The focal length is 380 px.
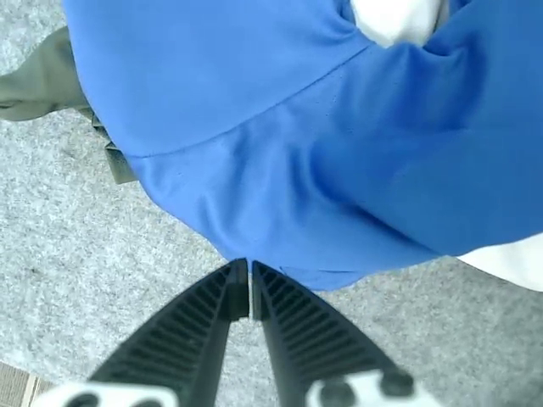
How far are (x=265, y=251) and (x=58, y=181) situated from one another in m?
0.138

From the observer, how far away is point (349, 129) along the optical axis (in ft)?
0.505

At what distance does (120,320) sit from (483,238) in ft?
0.693

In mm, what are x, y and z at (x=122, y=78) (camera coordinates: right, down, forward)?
(-56, -47, 145)

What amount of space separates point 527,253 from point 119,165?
199 mm

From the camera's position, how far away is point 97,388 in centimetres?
7.6

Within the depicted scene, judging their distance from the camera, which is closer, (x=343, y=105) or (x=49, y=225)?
(x=343, y=105)

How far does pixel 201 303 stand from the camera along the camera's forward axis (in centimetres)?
10.6

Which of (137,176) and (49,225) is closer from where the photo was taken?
(137,176)

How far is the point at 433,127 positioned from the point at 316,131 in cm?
4.7

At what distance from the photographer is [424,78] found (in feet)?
0.433

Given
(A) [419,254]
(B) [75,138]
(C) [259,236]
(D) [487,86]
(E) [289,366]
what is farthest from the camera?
(B) [75,138]

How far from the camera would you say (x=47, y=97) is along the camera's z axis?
0.153 metres

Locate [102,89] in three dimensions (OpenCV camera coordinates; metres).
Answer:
(-0.064, -0.043, 0.145)

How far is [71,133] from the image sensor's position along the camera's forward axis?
0.217 m

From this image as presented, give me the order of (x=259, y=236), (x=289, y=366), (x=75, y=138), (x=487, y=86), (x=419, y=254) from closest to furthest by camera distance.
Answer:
1. (x=289, y=366)
2. (x=487, y=86)
3. (x=419, y=254)
4. (x=259, y=236)
5. (x=75, y=138)

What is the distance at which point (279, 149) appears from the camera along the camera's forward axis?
0.164 meters

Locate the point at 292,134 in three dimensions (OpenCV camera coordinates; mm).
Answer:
(9, -29, 162)

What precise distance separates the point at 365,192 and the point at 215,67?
7.6 cm

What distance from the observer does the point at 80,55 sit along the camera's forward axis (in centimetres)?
14.0

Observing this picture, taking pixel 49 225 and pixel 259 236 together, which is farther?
pixel 49 225

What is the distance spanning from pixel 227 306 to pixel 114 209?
0.456 feet

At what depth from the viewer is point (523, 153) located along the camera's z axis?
0.125m
